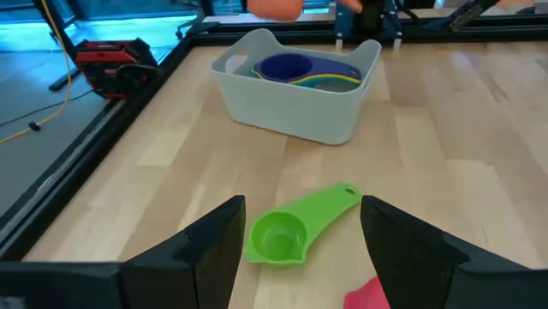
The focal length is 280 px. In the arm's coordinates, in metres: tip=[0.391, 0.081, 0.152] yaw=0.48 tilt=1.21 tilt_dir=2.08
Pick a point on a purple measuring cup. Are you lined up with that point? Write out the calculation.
Purple measuring cup: at (287, 66)
Where the gripper would land, going straight down: below the image
Gap right in the image ≈ -0.001 m
Gap up in the image ≈ 0.306 m
Image right, in the arm's axes = (cos(yaw), sin(yaw)) = (cos(0.48), sin(0.48)) = (0.887, 0.462)
Image up, in the arm's axes = (-sin(yaw), cos(yaw)) = (-0.462, 0.887)
Move = gap right × image right + gap up × image up = -0.001 × (0.887, 0.462) + 0.306 × (-0.462, 0.887) = (-0.142, 0.271) m
Goal = tip + move = (0.391, 0.081) + (-0.142, 0.271) = (0.249, 0.352) m
Distance to move = √((-0.142)² + 0.271²) = 0.306 m
Lined up (within 0.02 m)? 0.306 ≥ 0.02, so no
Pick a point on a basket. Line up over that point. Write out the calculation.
Basket: at (291, 108)
Where the gripper would land, going straight down: below the image
Gap right in the image ≈ 0.000 m
Gap up in the image ≈ 0.215 m
Image right, in the arm's axes = (cos(yaw), sin(yaw)) = (cos(0.48), sin(0.48)) = (0.887, 0.462)
Image up, in the arm's axes = (-sin(yaw), cos(yaw)) = (-0.462, 0.887)
Move = gap right × image right + gap up × image up = 0.000 × (0.887, 0.462) + 0.215 × (-0.462, 0.887) = (-0.099, 0.191) m
Goal = tip + move = (0.391, 0.081) + (-0.099, 0.191) = (0.292, 0.272) m
Distance to move = √((-0.099)² + 0.191²) = 0.215 m
Lined up before moving (within 0.02 m)? 0.215 ≥ 0.02, so no
